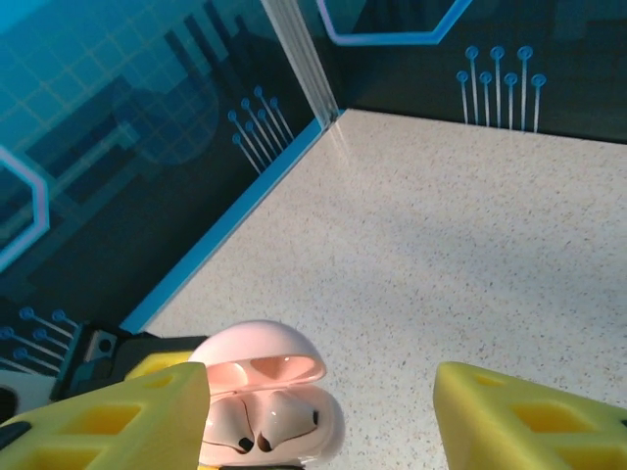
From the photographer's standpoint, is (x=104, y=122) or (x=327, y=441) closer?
(x=327, y=441)

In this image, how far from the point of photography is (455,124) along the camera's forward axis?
660 millimetres

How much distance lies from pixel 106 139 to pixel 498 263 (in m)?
0.583

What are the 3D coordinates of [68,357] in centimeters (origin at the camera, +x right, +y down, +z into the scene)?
(-10.4, 5.0, 16.0)

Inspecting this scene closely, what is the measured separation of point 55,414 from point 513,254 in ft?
1.635

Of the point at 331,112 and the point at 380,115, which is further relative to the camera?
the point at 331,112

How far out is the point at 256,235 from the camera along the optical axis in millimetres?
679

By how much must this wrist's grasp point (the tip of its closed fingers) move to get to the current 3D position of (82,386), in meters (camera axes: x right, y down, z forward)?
(-0.089, 0.021, 0.050)

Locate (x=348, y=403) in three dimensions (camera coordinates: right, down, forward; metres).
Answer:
(0.038, 0.188, 0.436)

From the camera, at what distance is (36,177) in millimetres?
533

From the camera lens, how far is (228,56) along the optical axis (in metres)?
0.674

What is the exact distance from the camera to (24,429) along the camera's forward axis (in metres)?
0.062

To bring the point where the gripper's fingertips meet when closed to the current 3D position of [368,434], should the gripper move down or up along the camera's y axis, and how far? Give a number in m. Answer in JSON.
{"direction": "down", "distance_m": 0.174}

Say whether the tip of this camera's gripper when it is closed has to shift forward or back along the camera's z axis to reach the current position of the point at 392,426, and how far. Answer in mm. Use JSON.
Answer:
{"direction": "forward", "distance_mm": 310}

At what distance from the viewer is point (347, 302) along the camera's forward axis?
0.521 metres

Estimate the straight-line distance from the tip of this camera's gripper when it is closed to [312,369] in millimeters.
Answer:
22

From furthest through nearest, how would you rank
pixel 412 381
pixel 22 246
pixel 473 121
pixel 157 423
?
pixel 473 121, pixel 22 246, pixel 412 381, pixel 157 423

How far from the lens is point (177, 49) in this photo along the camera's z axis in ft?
2.005

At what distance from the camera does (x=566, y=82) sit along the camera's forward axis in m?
0.499

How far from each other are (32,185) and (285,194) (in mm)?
389

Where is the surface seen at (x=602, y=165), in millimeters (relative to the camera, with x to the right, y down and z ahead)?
(378, -96, 500)

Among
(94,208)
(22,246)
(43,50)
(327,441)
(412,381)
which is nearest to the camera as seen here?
(327,441)

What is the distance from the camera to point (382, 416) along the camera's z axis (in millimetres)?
413

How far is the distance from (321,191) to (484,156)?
0.885 ft

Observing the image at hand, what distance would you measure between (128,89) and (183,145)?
0.402 ft

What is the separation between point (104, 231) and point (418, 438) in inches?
21.60

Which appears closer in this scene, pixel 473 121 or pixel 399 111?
pixel 473 121
